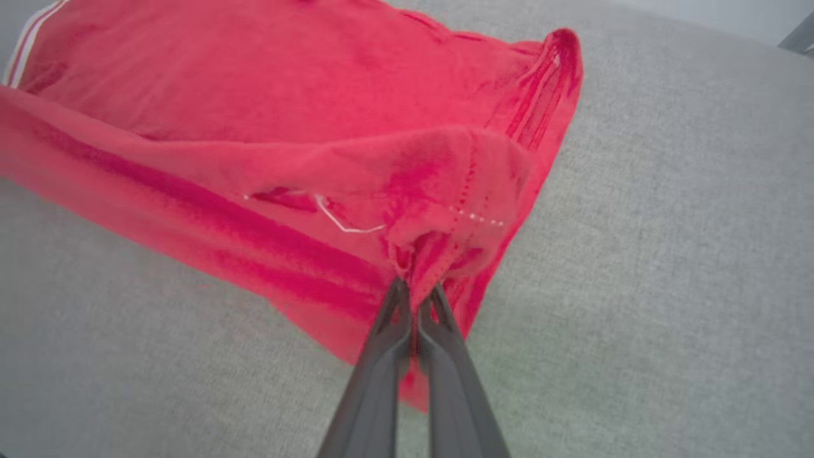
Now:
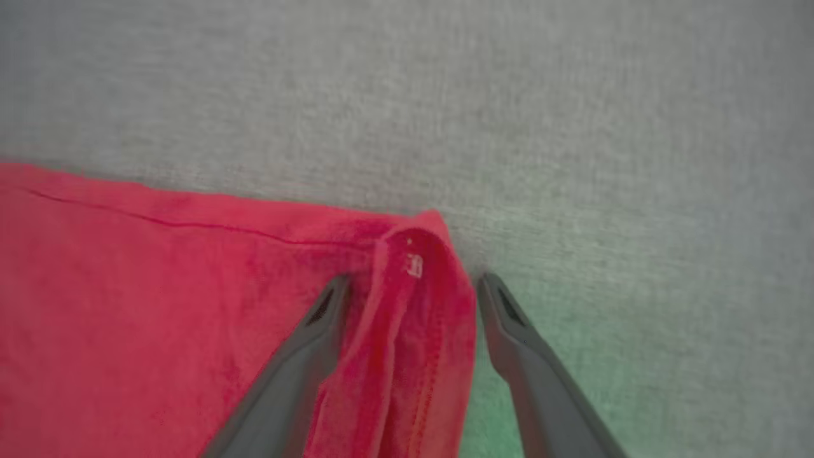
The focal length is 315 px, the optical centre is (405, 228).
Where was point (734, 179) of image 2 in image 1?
[735, 166]
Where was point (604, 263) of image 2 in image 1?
[655, 192]
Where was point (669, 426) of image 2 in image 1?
[694, 285]
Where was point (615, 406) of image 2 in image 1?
[661, 266]
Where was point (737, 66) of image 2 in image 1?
[739, 111]
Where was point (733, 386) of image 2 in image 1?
[735, 273]
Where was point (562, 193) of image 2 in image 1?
[632, 154]
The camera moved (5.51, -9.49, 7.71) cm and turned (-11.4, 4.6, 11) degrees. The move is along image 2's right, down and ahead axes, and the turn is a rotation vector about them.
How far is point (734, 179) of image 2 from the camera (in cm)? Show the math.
Same point in image 1: (735, 166)
Lens distortion: too large to triangulate
Depth by eye ≈ 10.9 cm
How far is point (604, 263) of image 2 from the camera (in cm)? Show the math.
Same point in image 1: (655, 192)
Lens distortion: small
Without the rotation = (655, 192) rotated by (11.4, -4.6, -11) degrees = (612, 85)
Shift in y = 85 - 263 = -178 px
Pixels from centre = 85 - 228 = -143 px
Depth = (focal length · move down - pixels from centre · move ahead) / shift = (315 · (-9.49) - (-143) · 7.71) / (-178) = (-2989.35 - (-1102.53)) / (-178) = -1886.82 / (-178) = 10.6 cm
